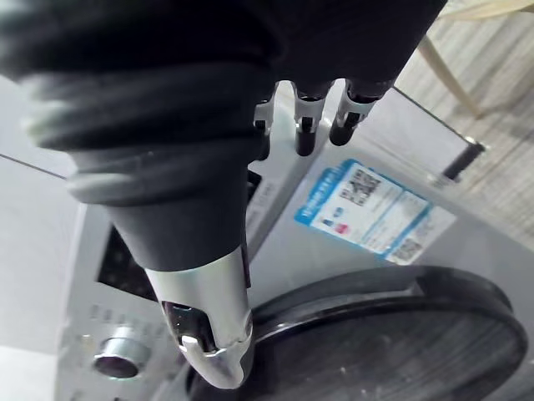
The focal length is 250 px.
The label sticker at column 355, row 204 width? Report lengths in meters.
About 0.057 m, judging by the image.
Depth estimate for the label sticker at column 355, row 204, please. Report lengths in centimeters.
It's 19.1 cm away.
